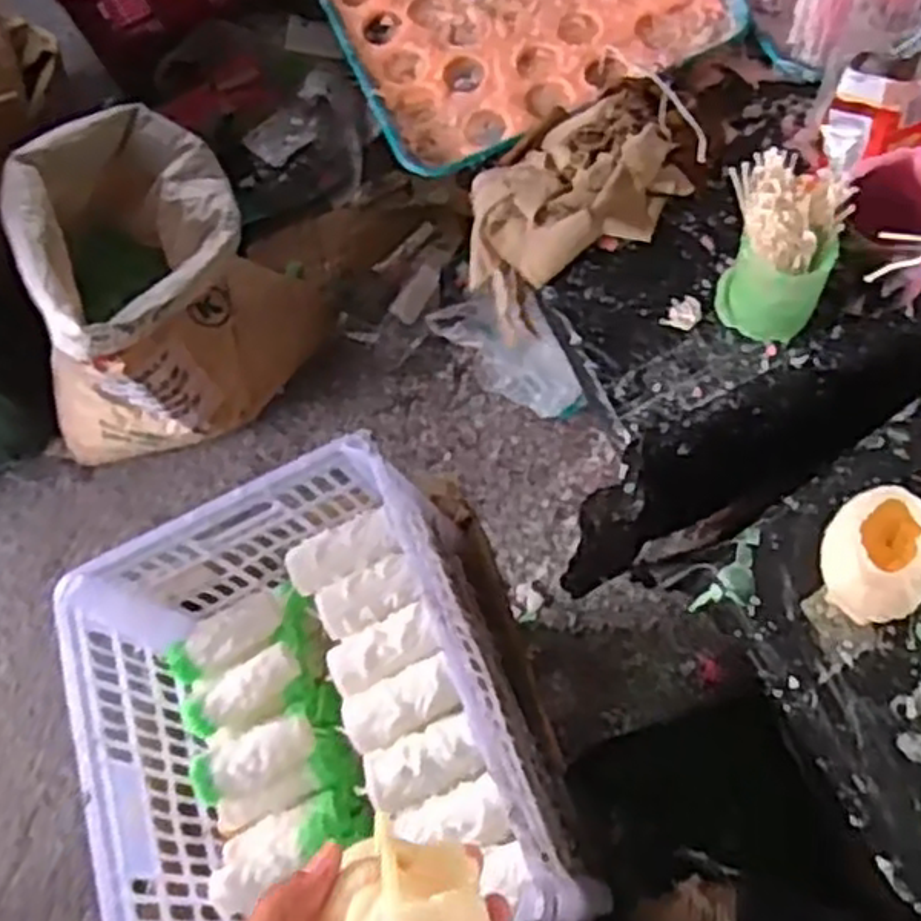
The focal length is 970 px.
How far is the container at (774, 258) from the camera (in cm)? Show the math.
Endpoints: (792, 155), (748, 339)
Actual size ≈ 13.9 cm
Size in pixels = √((792 − 748)² + (339 − 155)²) = 189 px
Distance = focal length × actual size ÷ size in pixels = 970 × 13.9 ÷ 189 = 71.3 cm
